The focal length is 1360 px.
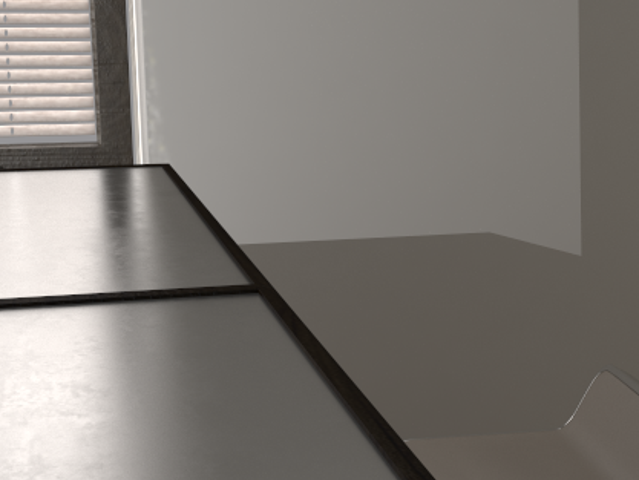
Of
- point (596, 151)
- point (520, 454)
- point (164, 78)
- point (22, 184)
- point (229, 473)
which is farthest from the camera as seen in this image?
point (596, 151)

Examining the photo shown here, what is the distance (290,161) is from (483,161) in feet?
1.63

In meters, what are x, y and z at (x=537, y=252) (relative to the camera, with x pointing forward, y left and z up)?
(3.55, -0.57, -0.03)

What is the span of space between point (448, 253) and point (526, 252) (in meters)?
0.21

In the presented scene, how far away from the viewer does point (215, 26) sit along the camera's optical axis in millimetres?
3323

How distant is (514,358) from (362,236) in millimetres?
530

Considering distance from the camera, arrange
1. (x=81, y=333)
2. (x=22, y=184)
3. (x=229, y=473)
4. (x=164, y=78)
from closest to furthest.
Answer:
(x=229, y=473) → (x=81, y=333) → (x=22, y=184) → (x=164, y=78)

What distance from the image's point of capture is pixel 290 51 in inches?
132

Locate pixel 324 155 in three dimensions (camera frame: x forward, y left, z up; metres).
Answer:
(3.41, -0.01, 0.21)

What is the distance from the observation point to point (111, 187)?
2.42 meters

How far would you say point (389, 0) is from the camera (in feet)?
11.1

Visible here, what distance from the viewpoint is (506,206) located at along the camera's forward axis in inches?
138

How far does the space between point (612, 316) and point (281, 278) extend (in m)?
0.90

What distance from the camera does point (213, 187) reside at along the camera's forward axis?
11.1ft

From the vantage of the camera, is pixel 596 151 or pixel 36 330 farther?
pixel 596 151

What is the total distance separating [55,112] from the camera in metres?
3.60

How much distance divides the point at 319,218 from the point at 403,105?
0.36 m

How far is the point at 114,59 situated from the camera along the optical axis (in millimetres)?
3557

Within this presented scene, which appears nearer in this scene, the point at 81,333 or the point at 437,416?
the point at 81,333

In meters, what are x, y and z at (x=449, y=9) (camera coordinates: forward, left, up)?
(3.42, -0.33, 0.58)

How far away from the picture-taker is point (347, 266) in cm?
346

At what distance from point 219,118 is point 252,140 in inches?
3.7

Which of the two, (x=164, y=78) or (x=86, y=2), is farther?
(x=86, y=2)
